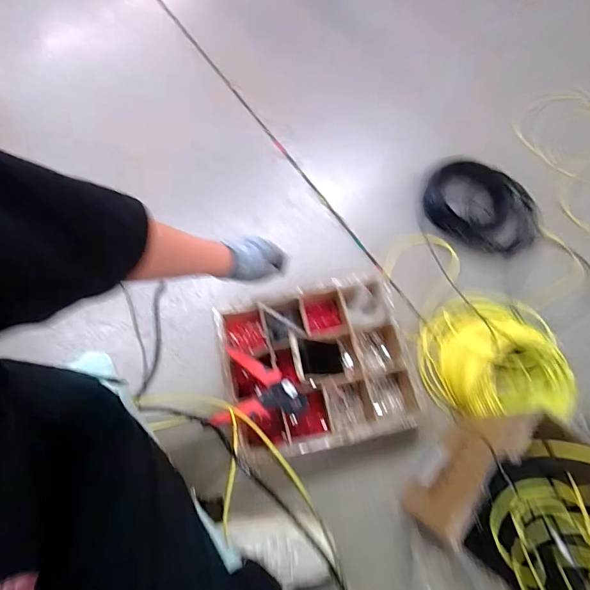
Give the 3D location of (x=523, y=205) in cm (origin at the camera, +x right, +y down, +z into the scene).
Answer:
(51.1, -20.1, 82.4)

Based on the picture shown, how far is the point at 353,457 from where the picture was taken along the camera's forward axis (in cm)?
72.4

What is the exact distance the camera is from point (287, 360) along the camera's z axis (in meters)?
0.65

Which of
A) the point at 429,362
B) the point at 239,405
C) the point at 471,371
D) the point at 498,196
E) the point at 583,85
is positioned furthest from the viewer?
the point at 583,85

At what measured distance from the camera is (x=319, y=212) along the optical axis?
864 millimetres

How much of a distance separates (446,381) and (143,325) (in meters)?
0.62

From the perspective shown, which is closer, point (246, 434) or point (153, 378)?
point (246, 434)

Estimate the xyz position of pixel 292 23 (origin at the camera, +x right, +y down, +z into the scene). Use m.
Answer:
(-0.011, -1.276, 1.727)

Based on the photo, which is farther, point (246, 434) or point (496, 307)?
point (496, 307)

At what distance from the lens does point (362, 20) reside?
4.938 ft

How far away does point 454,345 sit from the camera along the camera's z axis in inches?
27.79

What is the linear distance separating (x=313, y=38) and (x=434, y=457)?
5.884 ft

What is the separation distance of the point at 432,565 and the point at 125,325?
2.313 feet

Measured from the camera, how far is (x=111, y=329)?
760mm

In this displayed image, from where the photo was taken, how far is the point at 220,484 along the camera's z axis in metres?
0.64

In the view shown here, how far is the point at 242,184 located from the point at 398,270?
0.43 m

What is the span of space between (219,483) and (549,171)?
1042mm

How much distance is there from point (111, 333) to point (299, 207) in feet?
1.63

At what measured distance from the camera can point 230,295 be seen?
0.79 metres

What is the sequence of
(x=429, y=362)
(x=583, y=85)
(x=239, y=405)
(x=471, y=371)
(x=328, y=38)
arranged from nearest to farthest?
1. (x=239, y=405)
2. (x=471, y=371)
3. (x=429, y=362)
4. (x=583, y=85)
5. (x=328, y=38)

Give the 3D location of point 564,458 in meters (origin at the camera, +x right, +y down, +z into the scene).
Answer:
(0.355, 0.215, 0.484)

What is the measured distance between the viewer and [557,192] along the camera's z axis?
2.963 feet

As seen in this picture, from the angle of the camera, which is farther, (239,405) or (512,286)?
(512,286)
